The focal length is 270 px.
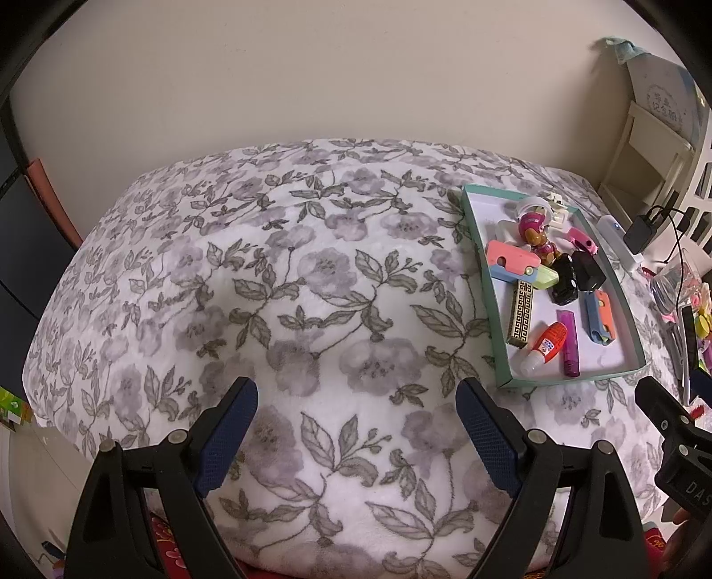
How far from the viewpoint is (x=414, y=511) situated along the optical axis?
0.175 meters

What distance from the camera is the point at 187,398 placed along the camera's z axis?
23.5 centimetres

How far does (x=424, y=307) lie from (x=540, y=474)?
235mm

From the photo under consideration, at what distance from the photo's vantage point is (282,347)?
26.5cm

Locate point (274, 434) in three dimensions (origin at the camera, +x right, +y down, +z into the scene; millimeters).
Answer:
(-72, 115, 218)

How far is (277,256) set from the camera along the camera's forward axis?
0.331 meters

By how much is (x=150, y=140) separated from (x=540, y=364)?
98.2 cm

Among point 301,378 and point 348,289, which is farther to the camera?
point 348,289

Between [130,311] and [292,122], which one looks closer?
[130,311]

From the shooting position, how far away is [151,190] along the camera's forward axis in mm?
498

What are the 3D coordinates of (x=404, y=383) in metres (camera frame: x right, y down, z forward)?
(0.045, 0.070, 0.239)

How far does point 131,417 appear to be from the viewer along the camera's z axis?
0.717ft

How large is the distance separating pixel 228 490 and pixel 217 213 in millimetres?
401

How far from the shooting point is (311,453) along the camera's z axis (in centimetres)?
20.8

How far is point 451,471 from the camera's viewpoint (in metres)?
0.191

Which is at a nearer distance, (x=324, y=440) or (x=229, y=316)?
(x=324, y=440)

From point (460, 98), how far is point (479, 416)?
59.5 centimetres

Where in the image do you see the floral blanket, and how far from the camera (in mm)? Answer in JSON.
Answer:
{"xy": [276, 285], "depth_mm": 307}
